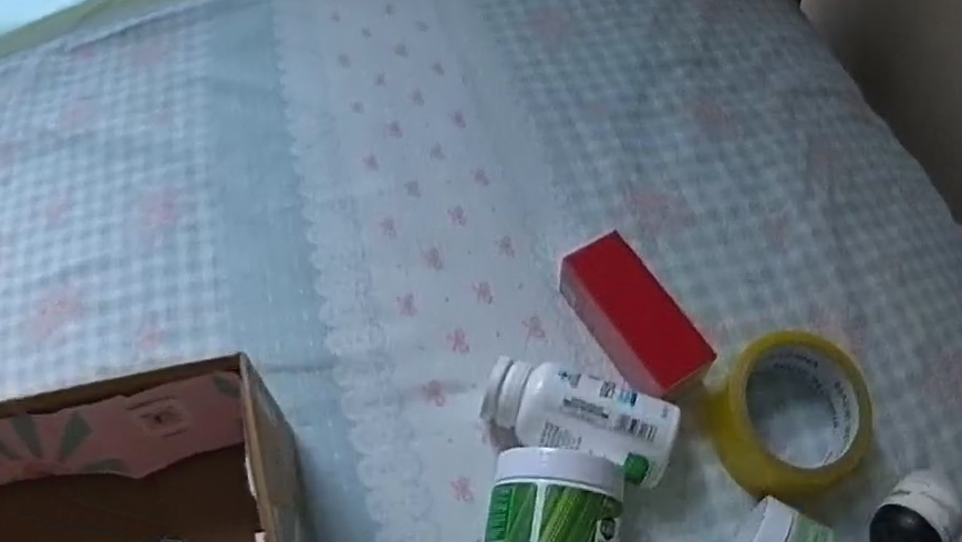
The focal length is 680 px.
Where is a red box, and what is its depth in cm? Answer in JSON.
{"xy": [637, 327], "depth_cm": 38.1}
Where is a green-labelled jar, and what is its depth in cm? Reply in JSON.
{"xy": [554, 527], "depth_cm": 30.7}
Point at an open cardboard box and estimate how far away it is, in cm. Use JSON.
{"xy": [271, 477], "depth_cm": 29.1}
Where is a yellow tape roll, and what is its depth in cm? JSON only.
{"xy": [797, 416], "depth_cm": 39.7}
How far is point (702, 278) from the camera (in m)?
0.44
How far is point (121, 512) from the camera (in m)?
0.35
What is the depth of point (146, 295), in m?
0.41
